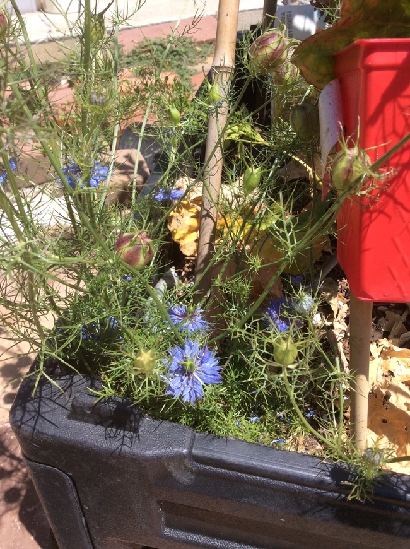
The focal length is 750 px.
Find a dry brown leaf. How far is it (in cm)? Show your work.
Position in the image: (185, 226)
Endpoints: (183, 200), (187, 255)
Size in the image = sqrt((187 - 183)**2 + (255 - 200)**2) = 55 px
Physical size ~ 5.3 cm
Depth = focal length * physical size / size in the image = 750 * 5.3 / 55 = 72.3 cm
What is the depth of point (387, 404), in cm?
61.4
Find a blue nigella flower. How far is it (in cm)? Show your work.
Position in the image: (191, 371)
Endpoints: (177, 397), (205, 346)
Size in the image = sqrt((205 - 177)**2 + (397 - 346)**2) = 58 px
Physical size ~ 4.0 cm
Depth = focal length * physical size / size in the image = 750 * 4.0 / 58 = 51.7 cm
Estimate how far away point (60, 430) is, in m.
0.517
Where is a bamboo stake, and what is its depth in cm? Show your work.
Position in the image: (360, 367)
Endpoints: (360, 300), (360, 450)
Size in the image = 450 - 300 = 150 px
Physical size ~ 10.7 cm
Depth = focal length * physical size / size in the image = 750 * 10.7 / 150 = 53.5 cm
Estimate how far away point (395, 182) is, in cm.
44.5
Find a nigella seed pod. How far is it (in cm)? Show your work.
Position in the image: (349, 167)
Endpoints: (334, 187), (361, 150)
Size in the image = sqrt((361 - 334)**2 + (187 - 150)**2) = 46 px
Physical size ~ 2.5 cm
Depth = focal length * physical size / size in the image = 750 * 2.5 / 46 = 40.8 cm
